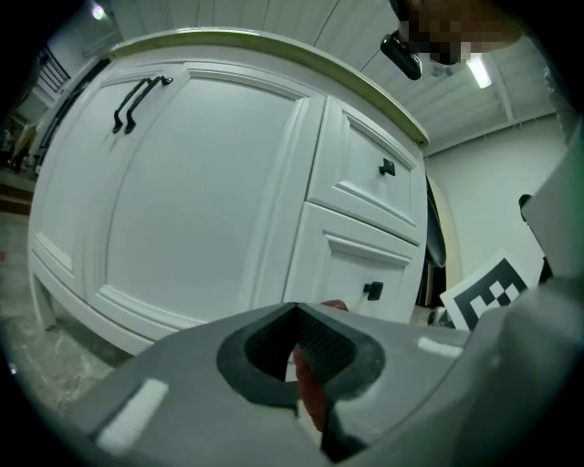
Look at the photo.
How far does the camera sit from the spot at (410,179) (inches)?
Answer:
The camera sees the spot at (410,179) at a depth of 10.0 in.
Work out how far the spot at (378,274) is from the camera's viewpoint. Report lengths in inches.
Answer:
The distance from the camera to the spot at (378,274) is 8.3 in.
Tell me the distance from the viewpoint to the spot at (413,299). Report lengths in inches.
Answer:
From the lens, the spot at (413,299) is about 10.0 in away.
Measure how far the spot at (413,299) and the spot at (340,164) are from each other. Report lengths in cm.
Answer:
Measured point to point, the spot at (413,299) and the spot at (340,164) are 35.4 cm apart.
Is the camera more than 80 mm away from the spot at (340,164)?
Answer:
yes
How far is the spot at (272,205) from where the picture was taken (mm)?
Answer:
The estimated depth of the spot at (272,205) from the camera is 157 mm.
